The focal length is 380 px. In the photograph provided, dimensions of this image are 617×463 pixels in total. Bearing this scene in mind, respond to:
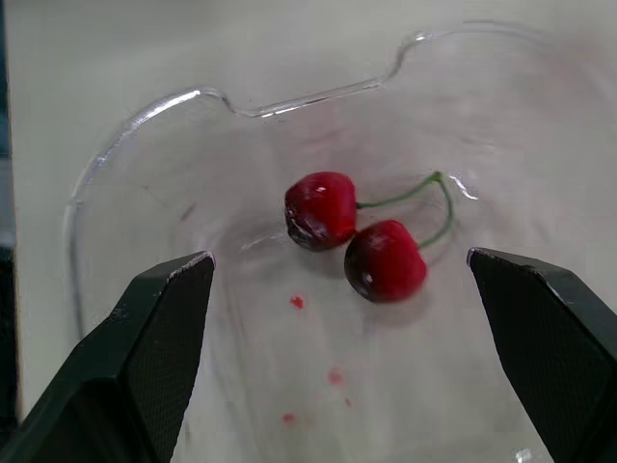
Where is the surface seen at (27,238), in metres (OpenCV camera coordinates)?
(-0.132, 0.002, 0.175)

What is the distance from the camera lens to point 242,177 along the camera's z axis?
17.4 cm

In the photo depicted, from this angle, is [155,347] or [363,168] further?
[363,168]

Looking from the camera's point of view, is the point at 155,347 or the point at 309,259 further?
the point at 309,259

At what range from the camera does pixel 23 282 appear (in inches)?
6.72

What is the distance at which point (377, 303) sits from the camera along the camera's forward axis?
5.69 inches

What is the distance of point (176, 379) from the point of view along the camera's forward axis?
7.2 cm

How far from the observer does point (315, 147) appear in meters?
0.175

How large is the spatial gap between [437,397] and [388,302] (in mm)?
41

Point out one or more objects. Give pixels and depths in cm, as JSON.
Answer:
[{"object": "green stem", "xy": [437, 177], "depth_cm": 16.4}]

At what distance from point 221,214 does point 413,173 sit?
0.284 feet

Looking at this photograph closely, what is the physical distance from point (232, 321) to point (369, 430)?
2.69 inches

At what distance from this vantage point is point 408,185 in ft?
0.539

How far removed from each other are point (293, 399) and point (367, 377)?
30 mm

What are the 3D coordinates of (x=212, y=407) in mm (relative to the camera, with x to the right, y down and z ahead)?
(-38, 68, 149)

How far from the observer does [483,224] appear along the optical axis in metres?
0.157

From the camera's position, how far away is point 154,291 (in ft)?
0.229

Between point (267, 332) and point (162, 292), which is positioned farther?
point (267, 332)
